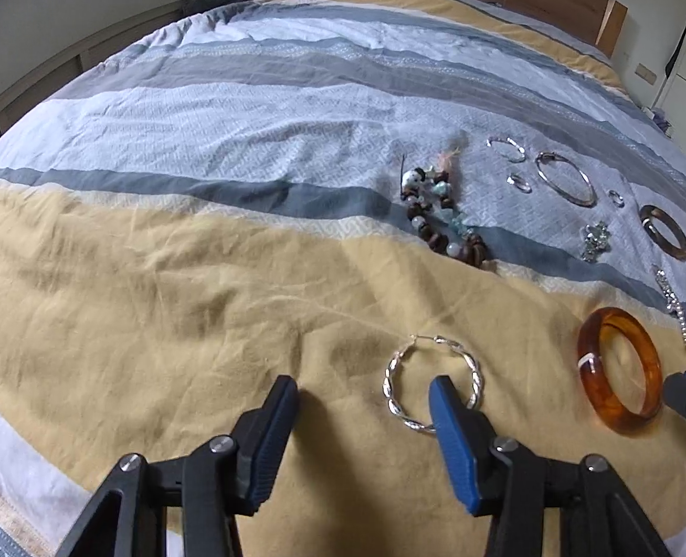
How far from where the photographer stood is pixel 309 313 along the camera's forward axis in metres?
0.140

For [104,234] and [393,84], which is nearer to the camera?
[104,234]

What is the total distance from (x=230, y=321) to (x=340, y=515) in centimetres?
9.3

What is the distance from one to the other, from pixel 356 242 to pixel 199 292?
0.276ft

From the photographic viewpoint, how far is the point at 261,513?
9.3 centimetres

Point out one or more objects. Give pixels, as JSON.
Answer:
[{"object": "twisted silver hoop", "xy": [390, 387]}, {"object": "beaded bracelet", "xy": [445, 218]}]

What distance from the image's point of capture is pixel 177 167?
0.205 metres

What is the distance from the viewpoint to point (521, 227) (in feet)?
0.609

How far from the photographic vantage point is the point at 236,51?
0.414m

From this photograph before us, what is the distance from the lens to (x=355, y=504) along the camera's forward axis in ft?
0.310

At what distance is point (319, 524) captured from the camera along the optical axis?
0.090 metres

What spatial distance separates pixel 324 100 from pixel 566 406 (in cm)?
30.1

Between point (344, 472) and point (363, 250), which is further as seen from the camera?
point (363, 250)

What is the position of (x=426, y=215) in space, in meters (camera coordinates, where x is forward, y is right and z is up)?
(0.184, 0.049, 0.037)

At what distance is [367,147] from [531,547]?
237mm

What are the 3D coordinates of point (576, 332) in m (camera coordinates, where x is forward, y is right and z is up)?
(0.136, 0.123, -0.027)

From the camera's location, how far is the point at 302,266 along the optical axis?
15.9 centimetres

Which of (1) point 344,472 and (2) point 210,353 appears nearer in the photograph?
(1) point 344,472
